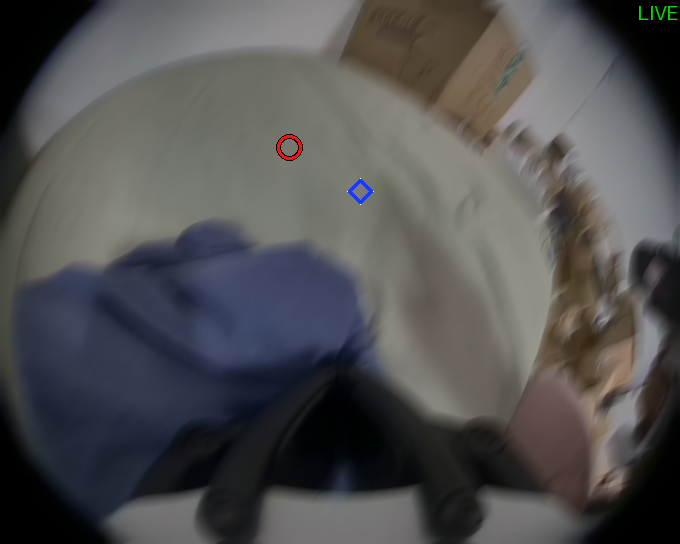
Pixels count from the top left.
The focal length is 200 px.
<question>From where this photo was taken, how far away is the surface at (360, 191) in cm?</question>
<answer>It's 16 cm away.</answer>
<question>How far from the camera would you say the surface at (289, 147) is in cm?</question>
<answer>Its depth is about 15 cm.</answer>
